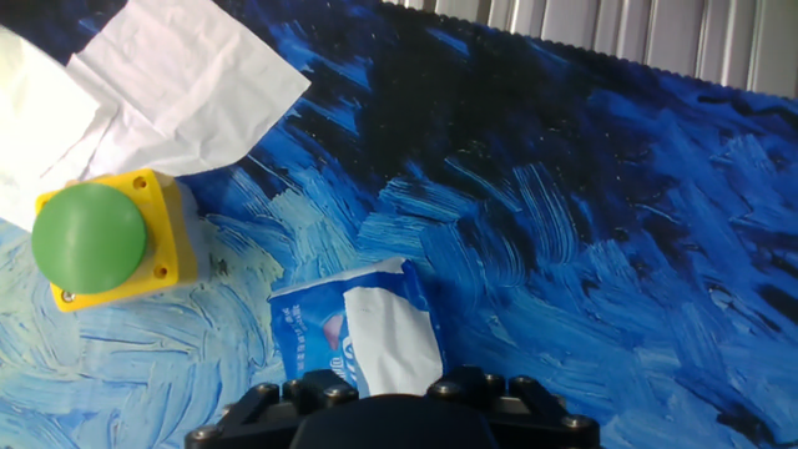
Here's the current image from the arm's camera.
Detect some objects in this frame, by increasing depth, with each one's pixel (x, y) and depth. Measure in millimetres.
1. white paper tissue: [395, 348], 315 mm
2. blue tissue packet: [374, 327], 323 mm
3. white paper tissue: [173, 87], 397 mm

